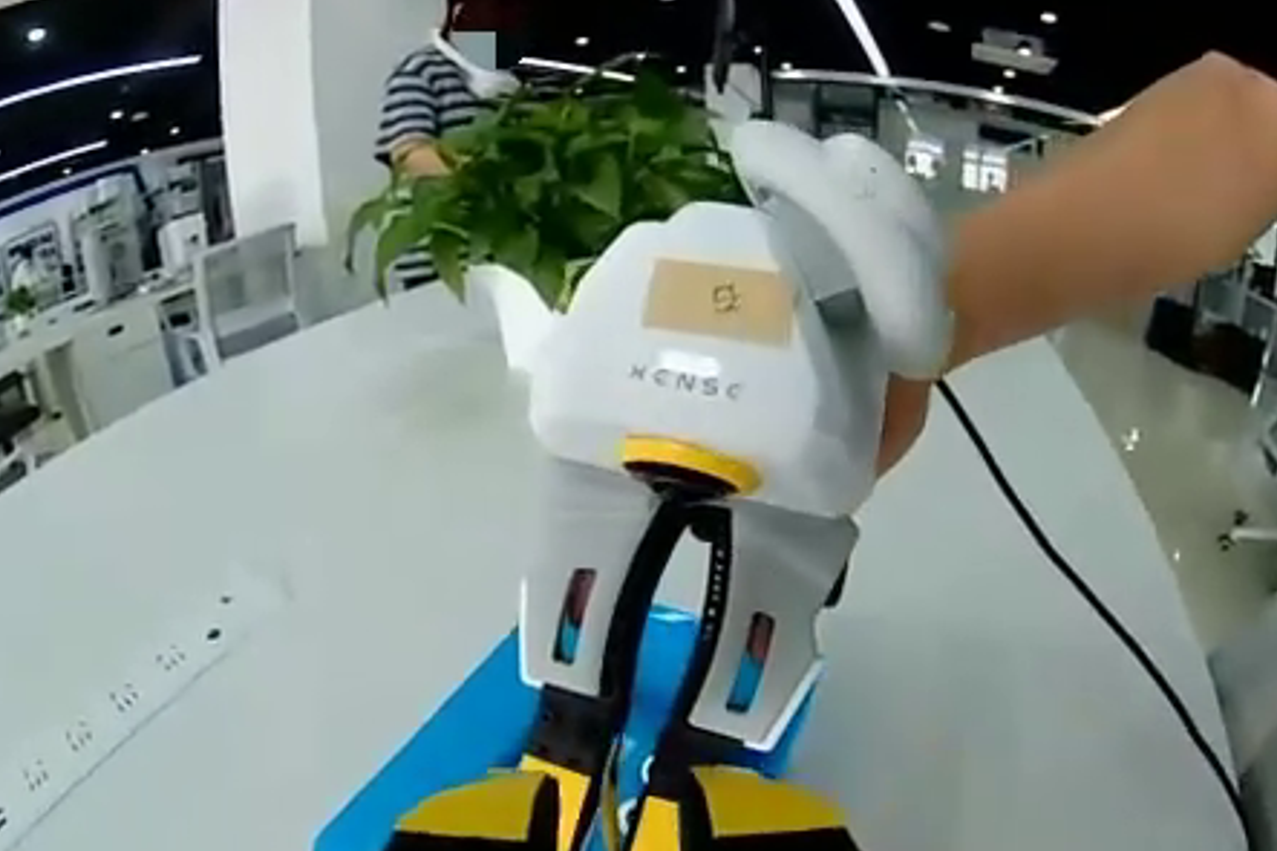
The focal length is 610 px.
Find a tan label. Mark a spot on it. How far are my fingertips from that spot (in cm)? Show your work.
Where the fingertips would meet: at (632, 782), depth ≈ 11.6 cm
Tan label: at (696, 295), depth ≈ 9.7 cm
Forward = object depth − fingertip depth = 9.7 − 11.6 = -1.9 cm
Right of the fingertips ≈ 1.0 cm
Down from the fingertips ≈ -9.2 cm
Total distance = √(forward² + right² + down²) = √((-1.9)² + 1.0² + (-9.2)²) = 9.4 cm
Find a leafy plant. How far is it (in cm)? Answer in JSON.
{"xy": [554, 171], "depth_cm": 46.5}
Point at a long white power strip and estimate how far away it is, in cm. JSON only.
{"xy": [125, 713], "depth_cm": 24.7}
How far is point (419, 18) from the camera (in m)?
2.449
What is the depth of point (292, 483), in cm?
47.1
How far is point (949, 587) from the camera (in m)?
0.331
